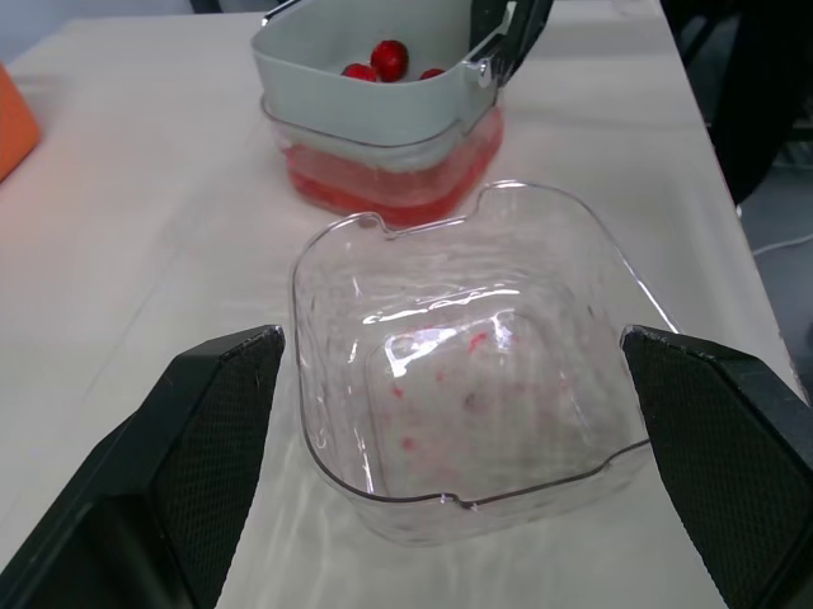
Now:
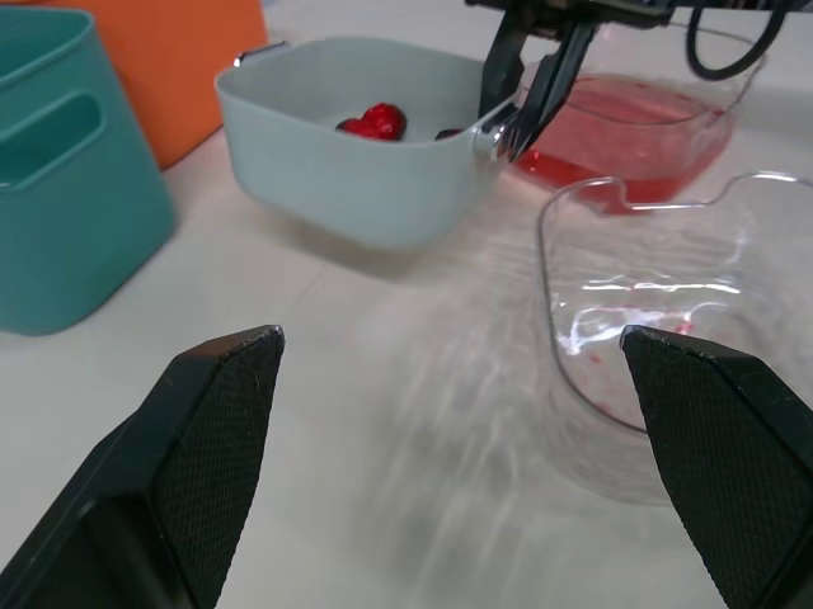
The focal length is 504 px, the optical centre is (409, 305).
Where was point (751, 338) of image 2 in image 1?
[539, 334]
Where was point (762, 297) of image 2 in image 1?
[544, 291]
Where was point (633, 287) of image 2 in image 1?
[428, 308]
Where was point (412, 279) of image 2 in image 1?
hidden
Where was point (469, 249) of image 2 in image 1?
[267, 298]
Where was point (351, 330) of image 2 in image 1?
hidden
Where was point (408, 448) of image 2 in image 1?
hidden
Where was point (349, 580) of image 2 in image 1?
out of view
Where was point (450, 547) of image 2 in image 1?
out of view
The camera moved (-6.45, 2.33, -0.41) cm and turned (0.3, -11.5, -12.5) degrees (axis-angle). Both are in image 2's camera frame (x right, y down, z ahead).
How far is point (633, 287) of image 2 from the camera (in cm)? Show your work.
Same point in image 1: (428, 308)
Lens distortion: small
Without the rotation = (428, 308) rotated by (-0.3, 11.5, 12.5) degrees = (529, 326)
Parallax in x = 529 - 633 = -104 px
Pixels from centre = 529 - 409 = 120 px
Depth = (focal length × move right - pixels from centre × move ahead) / parallax = (504 × (-6.45) - 120 × (-0.41)) / (-104) = (-3250.8 - (-49.2)) / (-104) = -3201.6 / (-104) = 30.8 cm
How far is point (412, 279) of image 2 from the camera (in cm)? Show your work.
Same point in image 1: hidden, so can't triangulate
Depth ≈ 33.3 cm
